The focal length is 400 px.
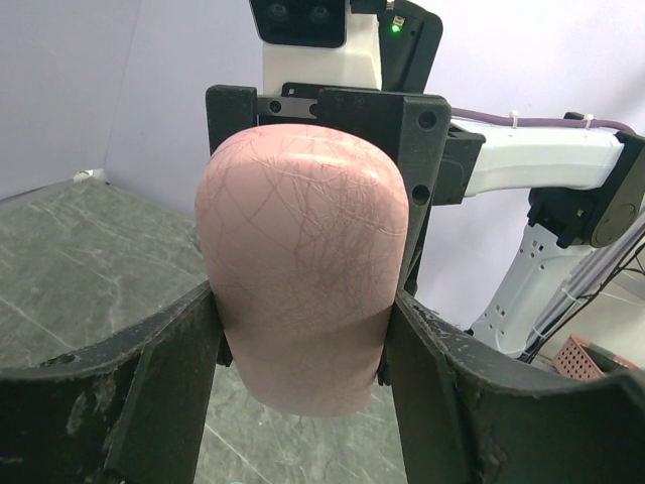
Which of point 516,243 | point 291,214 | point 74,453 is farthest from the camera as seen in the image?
point 516,243

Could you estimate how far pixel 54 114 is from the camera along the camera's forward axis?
630 millimetres

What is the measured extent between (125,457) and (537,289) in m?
0.524

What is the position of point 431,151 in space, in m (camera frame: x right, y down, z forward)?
(0.049, -0.041, 0.175)

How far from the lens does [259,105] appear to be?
0.638ft

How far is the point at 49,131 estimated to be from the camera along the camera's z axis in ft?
2.089

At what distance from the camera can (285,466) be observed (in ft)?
1.424

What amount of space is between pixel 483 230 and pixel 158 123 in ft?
2.273

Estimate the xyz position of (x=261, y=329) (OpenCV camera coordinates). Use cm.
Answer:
(-1.9, 2.7, 12.7)

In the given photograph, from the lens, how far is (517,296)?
509mm

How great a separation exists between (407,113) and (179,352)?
0.135 metres

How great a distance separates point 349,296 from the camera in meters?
0.117

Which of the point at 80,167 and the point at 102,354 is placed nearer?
the point at 102,354

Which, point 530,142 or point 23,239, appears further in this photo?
point 23,239

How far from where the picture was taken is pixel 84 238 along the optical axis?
610 mm

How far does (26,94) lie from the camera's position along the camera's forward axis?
556 mm

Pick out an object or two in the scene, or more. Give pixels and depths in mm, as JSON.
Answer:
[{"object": "case", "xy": [302, 262], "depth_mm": 110}]

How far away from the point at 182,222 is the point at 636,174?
0.703 m
